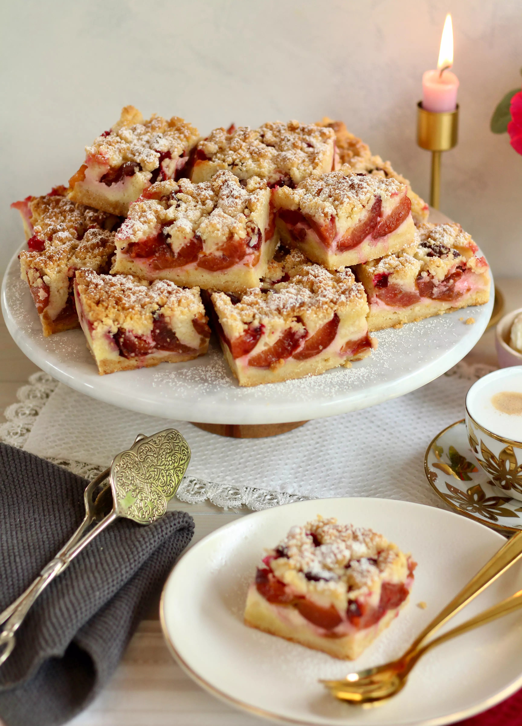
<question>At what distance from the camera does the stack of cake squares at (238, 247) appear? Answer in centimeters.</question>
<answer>57.8</answer>
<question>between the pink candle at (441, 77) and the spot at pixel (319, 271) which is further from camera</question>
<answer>pink candle at (441, 77)</answer>
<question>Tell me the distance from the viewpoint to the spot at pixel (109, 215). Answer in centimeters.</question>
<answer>65.8</answer>
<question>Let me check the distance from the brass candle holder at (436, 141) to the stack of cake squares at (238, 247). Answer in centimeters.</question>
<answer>22.2</answer>
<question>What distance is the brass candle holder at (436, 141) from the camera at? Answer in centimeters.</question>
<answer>73.3</answer>
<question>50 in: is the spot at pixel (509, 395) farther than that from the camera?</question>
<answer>No</answer>
